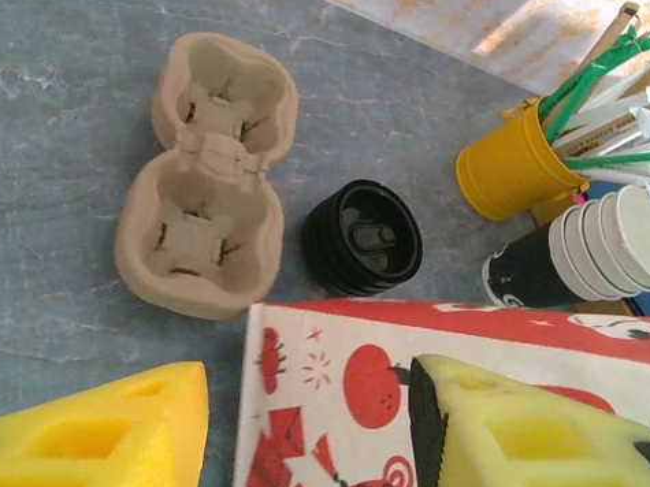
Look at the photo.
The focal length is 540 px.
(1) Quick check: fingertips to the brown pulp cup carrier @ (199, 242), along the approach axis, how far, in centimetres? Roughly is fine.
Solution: 26 centimetres
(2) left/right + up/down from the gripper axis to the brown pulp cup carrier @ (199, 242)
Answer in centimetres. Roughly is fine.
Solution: 8 centimetres left, 13 centimetres down
